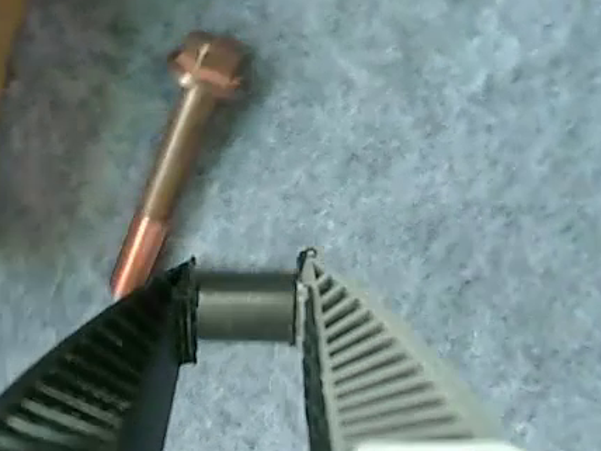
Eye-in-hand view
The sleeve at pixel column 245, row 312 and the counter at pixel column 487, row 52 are 82mm apart.
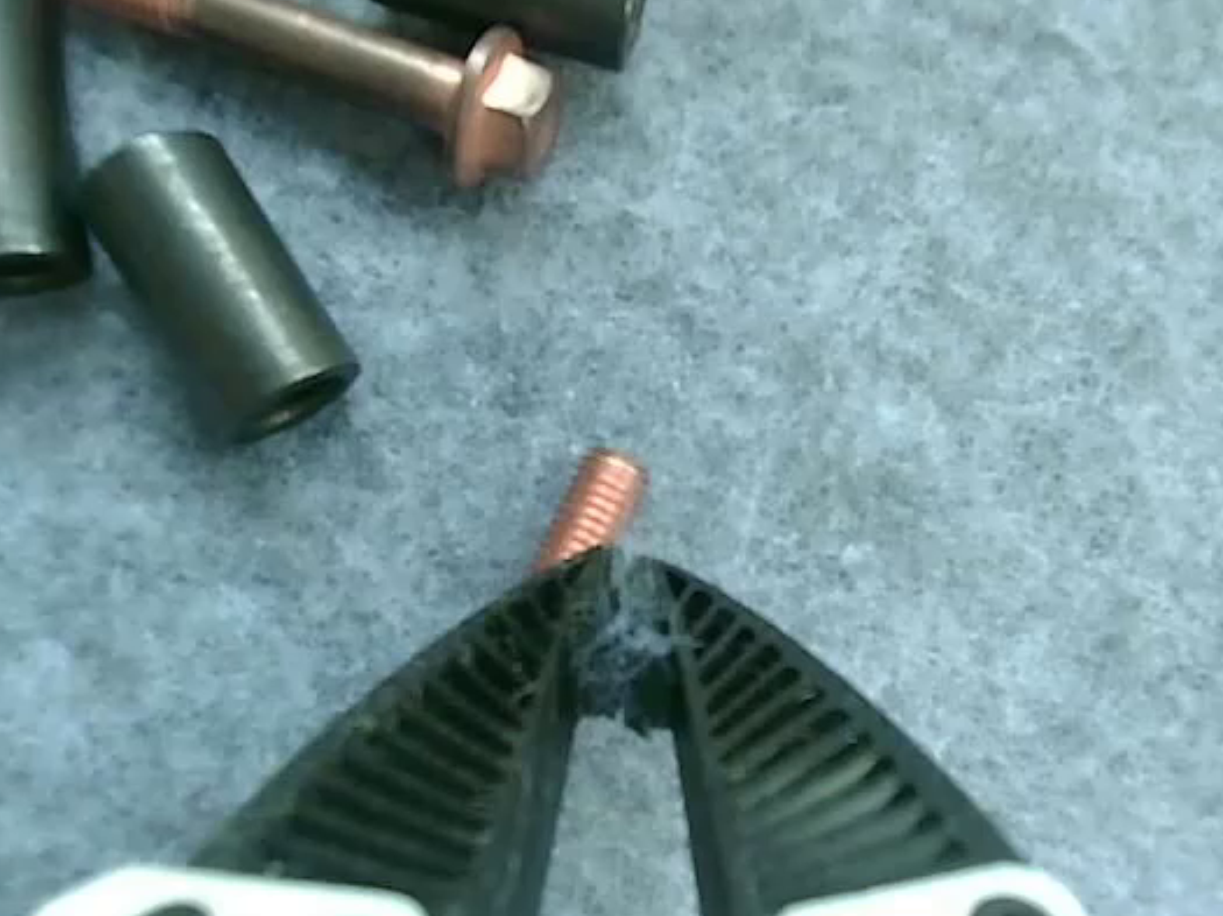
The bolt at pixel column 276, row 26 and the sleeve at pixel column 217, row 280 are 33mm apart.
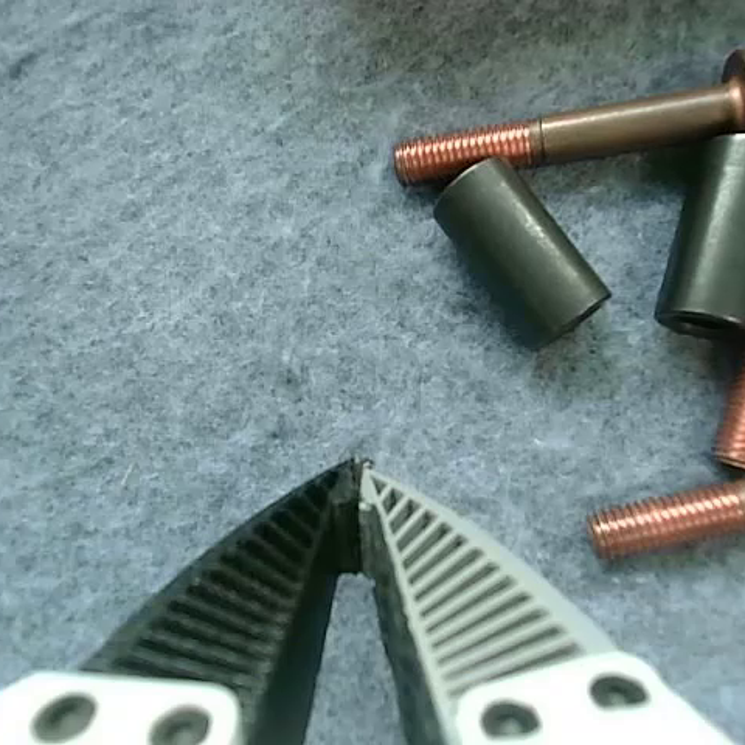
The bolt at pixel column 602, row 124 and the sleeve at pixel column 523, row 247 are 30mm apart.
